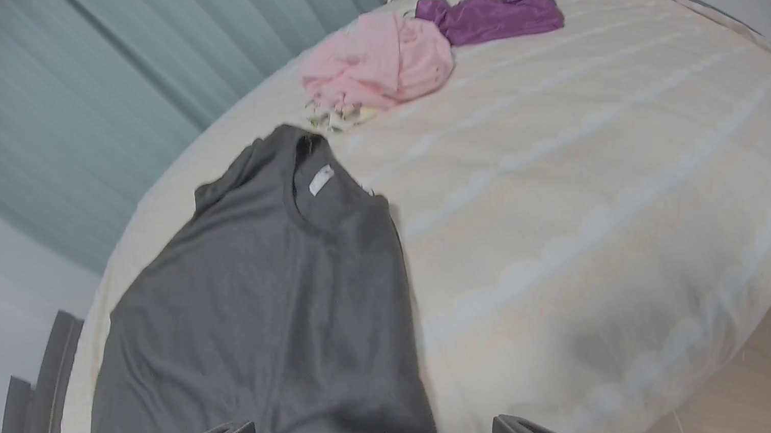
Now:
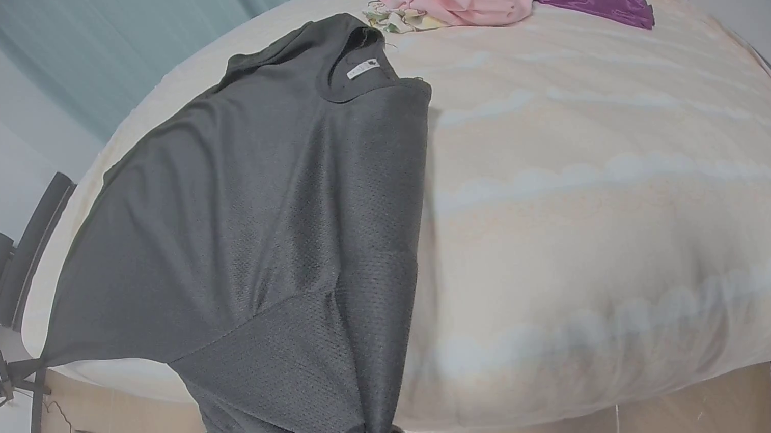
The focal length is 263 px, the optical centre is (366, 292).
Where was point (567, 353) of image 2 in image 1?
[591, 427]
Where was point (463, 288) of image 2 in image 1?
[486, 404]
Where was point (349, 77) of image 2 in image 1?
[312, 192]
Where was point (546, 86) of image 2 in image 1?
[497, 153]
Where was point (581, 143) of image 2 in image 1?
[549, 210]
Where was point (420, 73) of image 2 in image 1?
[378, 178]
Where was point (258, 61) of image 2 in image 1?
[222, 189]
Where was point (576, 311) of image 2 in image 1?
[590, 390]
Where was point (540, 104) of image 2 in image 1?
[498, 178]
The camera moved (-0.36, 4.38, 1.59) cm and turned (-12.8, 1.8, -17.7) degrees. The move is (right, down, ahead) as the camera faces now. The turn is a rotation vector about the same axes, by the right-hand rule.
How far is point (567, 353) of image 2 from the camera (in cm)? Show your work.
Match in image 1: (591, 427)
Lens distortion: too large to triangulate
Depth: about 9.2 cm
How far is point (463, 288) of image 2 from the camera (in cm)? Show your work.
Match in image 1: (486, 404)
Lens distortion: too large to triangulate
Depth: about 11.2 cm
